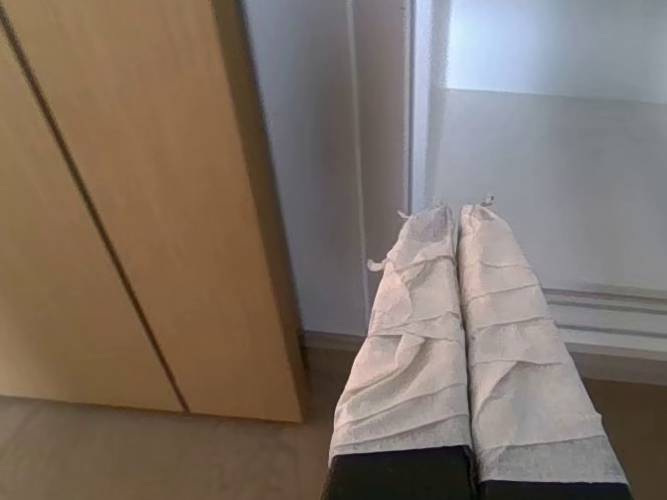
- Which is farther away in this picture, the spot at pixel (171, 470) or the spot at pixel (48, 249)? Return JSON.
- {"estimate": "spot at pixel (171, 470)"}
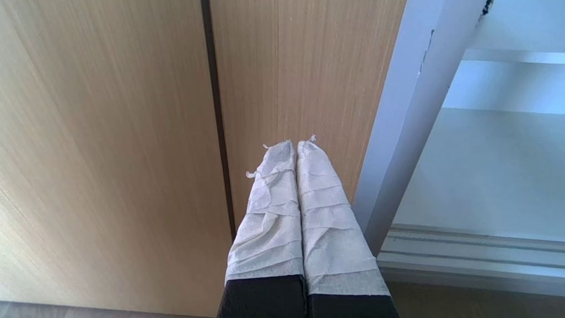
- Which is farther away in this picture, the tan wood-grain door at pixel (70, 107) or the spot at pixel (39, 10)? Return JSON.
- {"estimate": "tan wood-grain door at pixel (70, 107)"}
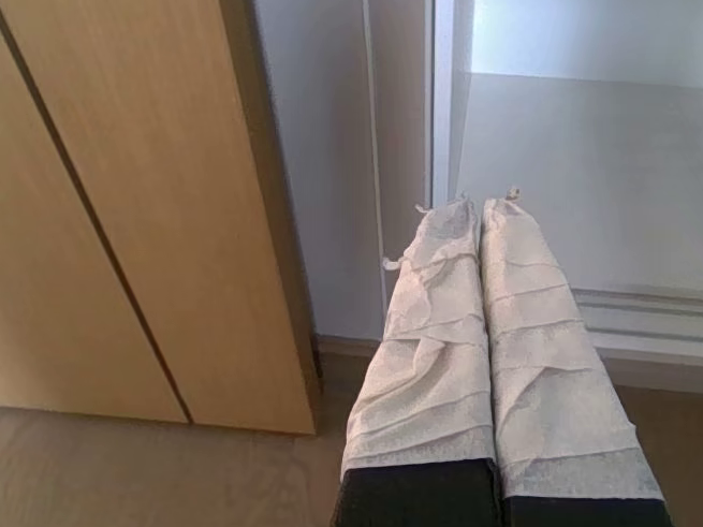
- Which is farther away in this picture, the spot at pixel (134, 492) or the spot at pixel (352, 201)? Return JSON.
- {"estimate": "spot at pixel (134, 492)"}
